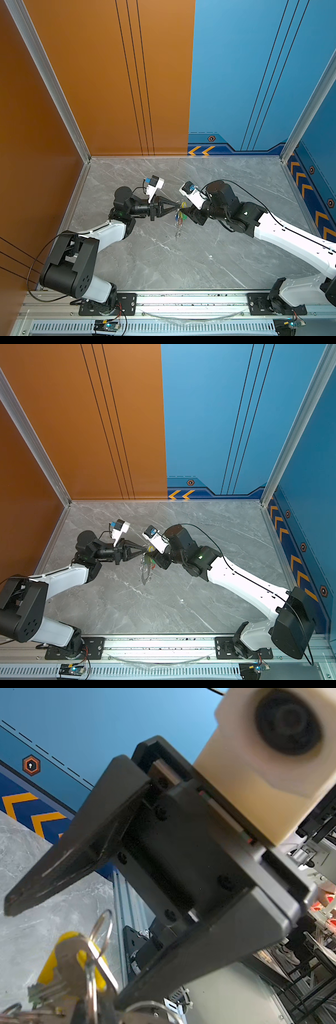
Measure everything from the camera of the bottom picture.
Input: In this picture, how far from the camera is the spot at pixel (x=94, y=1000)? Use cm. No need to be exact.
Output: 9 cm
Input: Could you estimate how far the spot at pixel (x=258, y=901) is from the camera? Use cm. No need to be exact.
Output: 13 cm
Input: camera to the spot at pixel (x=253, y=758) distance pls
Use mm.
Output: 100 mm
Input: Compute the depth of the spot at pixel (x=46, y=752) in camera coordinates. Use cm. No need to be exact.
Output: 66 cm
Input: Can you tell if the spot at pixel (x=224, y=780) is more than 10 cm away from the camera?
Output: yep
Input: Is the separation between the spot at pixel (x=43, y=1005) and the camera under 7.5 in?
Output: yep
